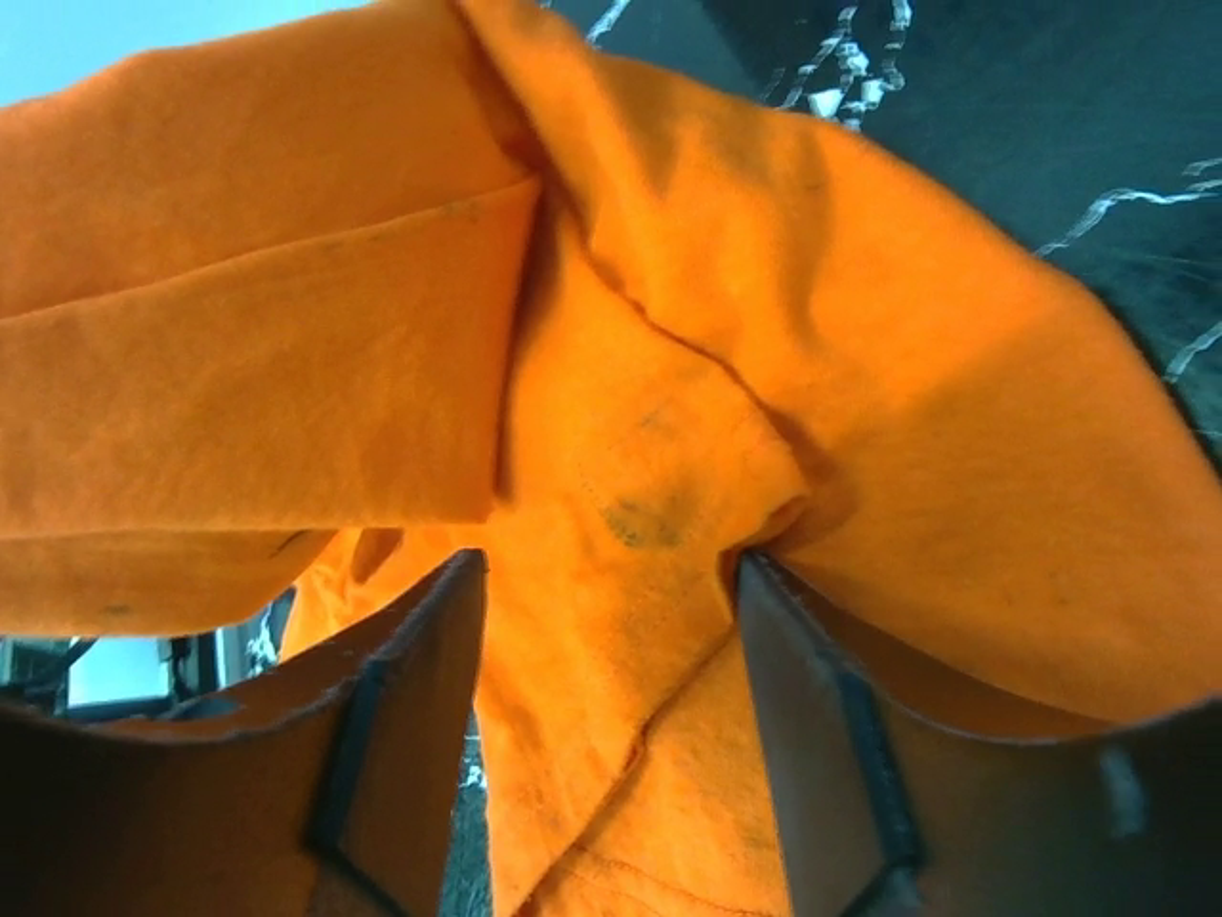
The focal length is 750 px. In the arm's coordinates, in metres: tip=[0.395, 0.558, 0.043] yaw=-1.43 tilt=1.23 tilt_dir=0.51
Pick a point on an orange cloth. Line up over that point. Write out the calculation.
Orange cloth: pixel (392, 285)
Going straight down, the gripper lands at: (626, 564)
Offset right in the image ≈ -0.019 m
Offset up in the image ≈ 0.054 m
Image right, in the arm's axes = (cos(yaw), sin(yaw)) = (cos(-1.43), sin(-1.43)) = (0.140, -0.990)
Image up, in the arm's axes = (-sin(yaw), cos(yaw)) = (0.990, 0.140)
Move = offset right · image right + offset up · image up = -0.019 · (0.140, -0.990) + 0.054 · (0.990, 0.140) = (0.051, 0.026) m
New position = tip + move = (0.395, 0.558) + (0.051, 0.026) = (0.446, 0.584) m
Distance to move = √(0.051² + 0.026²) = 0.057 m
Lined up already (within 0.02 m)? 0.057 ≥ 0.02, so no
